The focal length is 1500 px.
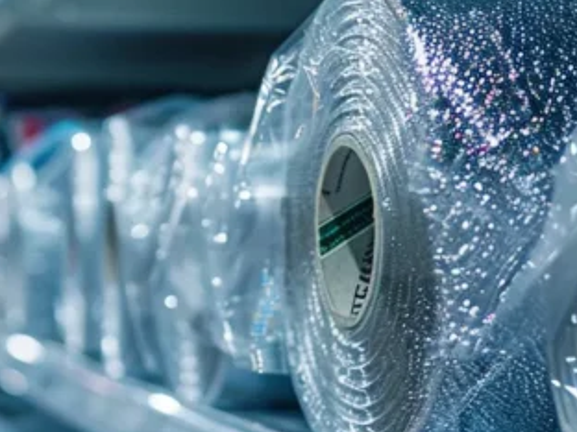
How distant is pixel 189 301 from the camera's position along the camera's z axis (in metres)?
1.39

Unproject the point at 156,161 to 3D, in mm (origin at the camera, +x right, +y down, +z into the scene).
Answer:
(-131, -55, 1496)

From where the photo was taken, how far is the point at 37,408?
2686mm

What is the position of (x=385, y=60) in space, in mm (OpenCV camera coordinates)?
(59, -97, 959)

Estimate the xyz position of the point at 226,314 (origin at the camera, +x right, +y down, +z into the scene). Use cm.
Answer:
(-5, 8, 129)

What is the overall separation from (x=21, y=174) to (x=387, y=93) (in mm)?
1282

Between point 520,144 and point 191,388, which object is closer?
point 520,144

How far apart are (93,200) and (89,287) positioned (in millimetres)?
113

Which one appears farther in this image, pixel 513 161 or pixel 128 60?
pixel 128 60

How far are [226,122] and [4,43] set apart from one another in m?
1.16

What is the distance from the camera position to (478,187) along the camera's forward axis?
35.1 inches

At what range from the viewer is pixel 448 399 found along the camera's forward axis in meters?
0.92

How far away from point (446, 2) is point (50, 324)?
123cm

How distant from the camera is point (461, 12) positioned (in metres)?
0.94

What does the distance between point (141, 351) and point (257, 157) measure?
0.42 m

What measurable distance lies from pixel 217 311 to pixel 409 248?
39 cm

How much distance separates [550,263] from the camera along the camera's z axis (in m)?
0.82

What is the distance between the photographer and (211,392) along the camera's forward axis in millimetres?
1339

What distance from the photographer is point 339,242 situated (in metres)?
1.06

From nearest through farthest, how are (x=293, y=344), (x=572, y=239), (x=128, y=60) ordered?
(x=572, y=239)
(x=293, y=344)
(x=128, y=60)

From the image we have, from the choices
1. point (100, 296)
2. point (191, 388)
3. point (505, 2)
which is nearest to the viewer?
point (505, 2)

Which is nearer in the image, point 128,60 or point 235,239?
point 235,239

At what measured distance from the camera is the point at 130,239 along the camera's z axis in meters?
1.56
